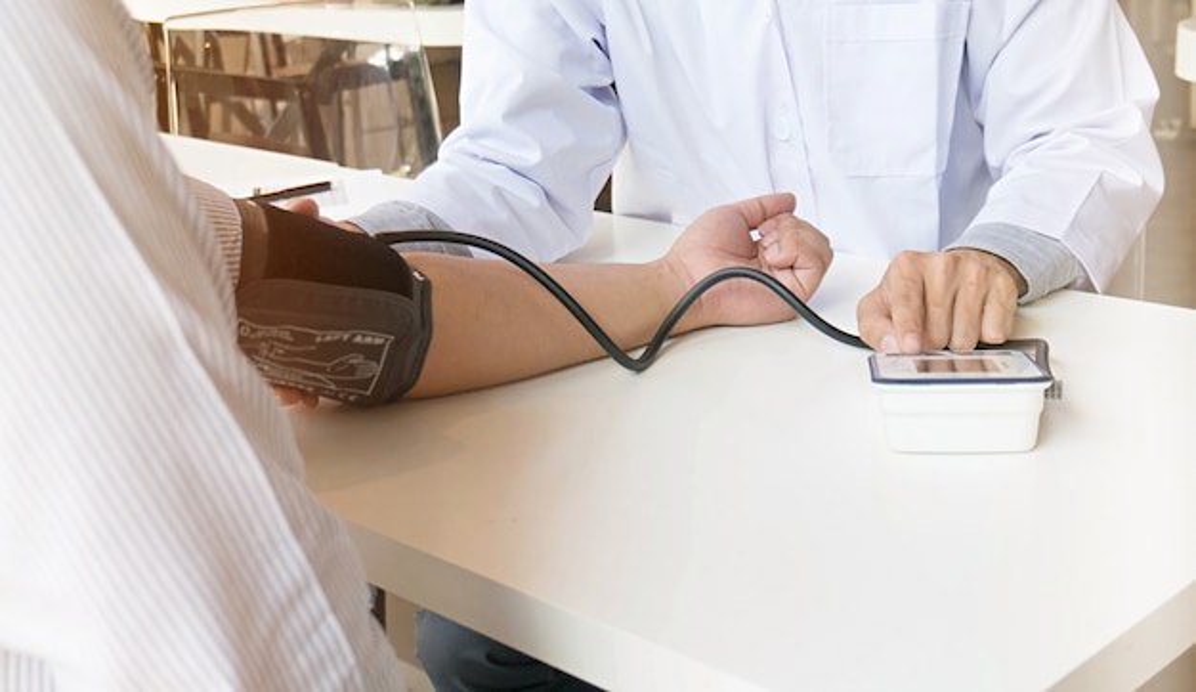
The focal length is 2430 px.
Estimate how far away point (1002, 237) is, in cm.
209.4
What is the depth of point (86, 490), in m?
1.269
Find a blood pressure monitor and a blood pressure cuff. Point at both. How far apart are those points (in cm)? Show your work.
Blood pressure monitor: at (963, 398), depth ≈ 170.4 cm
Blood pressure cuff: at (329, 308), depth ≈ 173.8 cm
Offset in the image plane ≈ 45.3 cm
Depth offset = 173.8 - 170.4 = 3.4 cm
Straight-line distance = √(offset in the image plane² + depth offset²) = √(45.3² + 3.4²) = 45.4 cm
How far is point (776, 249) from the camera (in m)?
2.068
